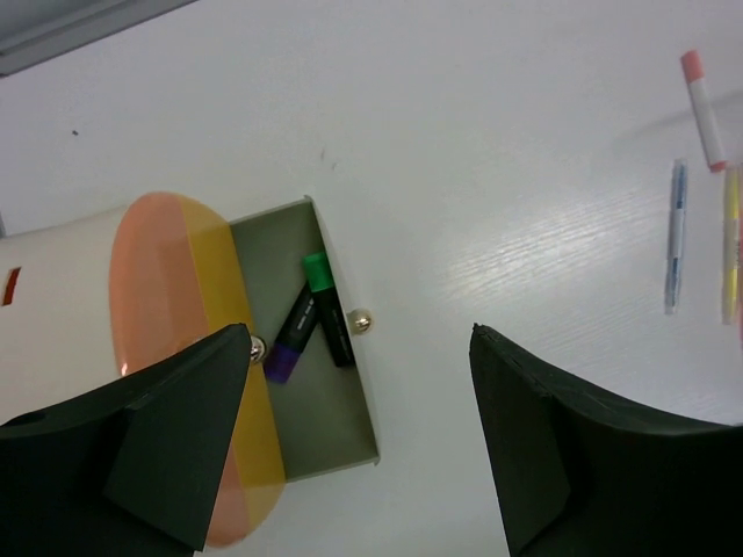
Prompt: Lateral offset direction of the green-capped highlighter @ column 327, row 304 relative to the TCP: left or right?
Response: left

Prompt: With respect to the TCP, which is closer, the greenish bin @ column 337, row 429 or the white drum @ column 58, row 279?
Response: white drum

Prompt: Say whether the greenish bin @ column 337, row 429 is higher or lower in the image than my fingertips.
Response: lower

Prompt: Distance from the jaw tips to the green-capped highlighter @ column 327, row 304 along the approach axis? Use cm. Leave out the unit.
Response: 15.9

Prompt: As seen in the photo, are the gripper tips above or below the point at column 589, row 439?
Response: above

